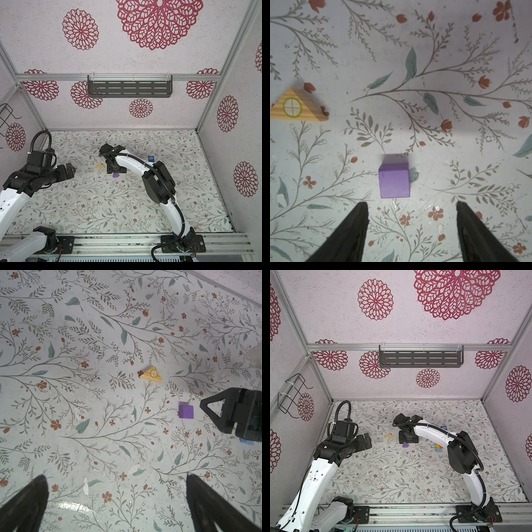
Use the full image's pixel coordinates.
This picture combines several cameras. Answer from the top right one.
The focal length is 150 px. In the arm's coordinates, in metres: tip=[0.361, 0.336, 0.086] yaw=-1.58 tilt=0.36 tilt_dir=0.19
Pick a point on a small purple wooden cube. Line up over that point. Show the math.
Small purple wooden cube: pixel (394, 180)
Spot straight below the gripper: (415, 170)
Error right in the image ≈ -0.020 m
Error up in the image ≈ -0.005 m
Image right, in the arm's axes = (cos(yaw), sin(yaw)) = (cos(-1.58), sin(-1.58)) = (-0.009, -1.000)
Image up, in the arm's axes = (-sin(yaw), cos(yaw)) = (1.000, -0.009)
Move = error right * image right + error up * image up = -0.020 * (-0.009, -1.000) + (-0.005) * (1.000, -0.009) = (-0.005, 0.020) m
Goal = tip + move = (0.361, 0.336) + (-0.005, 0.020) = (0.356, 0.356) m
Length of the move = sqrt((-0.005)^2 + 0.020^2) = 0.021 m
Lined up already (within 0.02 m)? 0.021 >= 0.02, so no
